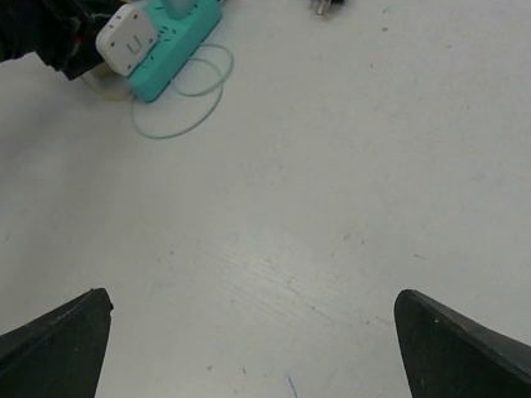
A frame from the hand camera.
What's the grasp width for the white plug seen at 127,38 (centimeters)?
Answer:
6.8cm.
